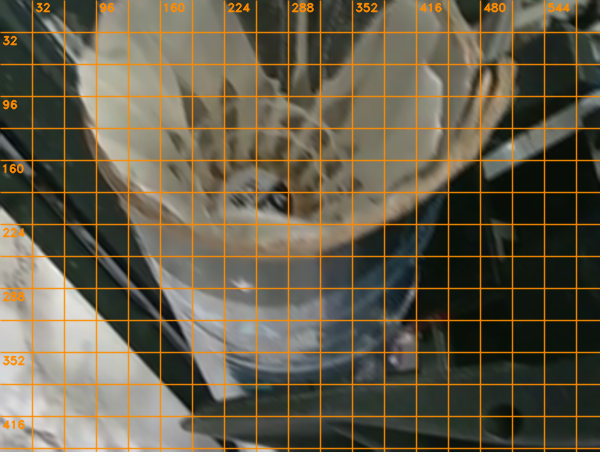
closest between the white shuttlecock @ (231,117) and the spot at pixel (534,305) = white shuttlecock @ (231,117)
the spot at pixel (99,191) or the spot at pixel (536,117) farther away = spot at pixel (99,191)
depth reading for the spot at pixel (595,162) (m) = 0.22
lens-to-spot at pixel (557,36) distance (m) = 0.22
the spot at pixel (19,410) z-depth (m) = 0.36
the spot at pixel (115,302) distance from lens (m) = 0.43
